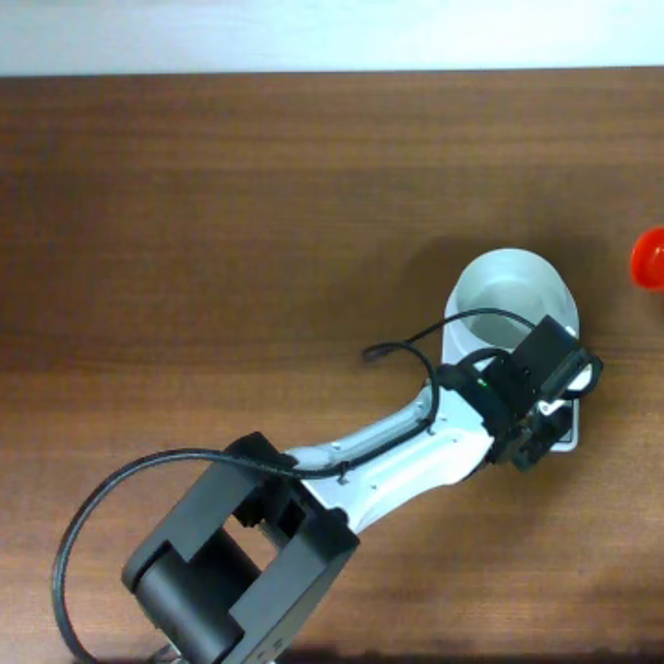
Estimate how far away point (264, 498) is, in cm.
49.9
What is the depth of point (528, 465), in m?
0.810
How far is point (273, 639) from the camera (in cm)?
46.5
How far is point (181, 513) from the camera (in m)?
0.474
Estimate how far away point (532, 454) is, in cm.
81.0
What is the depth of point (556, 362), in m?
0.685
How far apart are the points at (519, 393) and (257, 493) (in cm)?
25.9
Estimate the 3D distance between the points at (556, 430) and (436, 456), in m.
0.266
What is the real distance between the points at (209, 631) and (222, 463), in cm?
9.1
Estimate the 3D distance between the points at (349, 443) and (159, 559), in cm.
12.8
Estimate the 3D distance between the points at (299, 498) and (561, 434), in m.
0.375
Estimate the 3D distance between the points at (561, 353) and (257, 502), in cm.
28.6
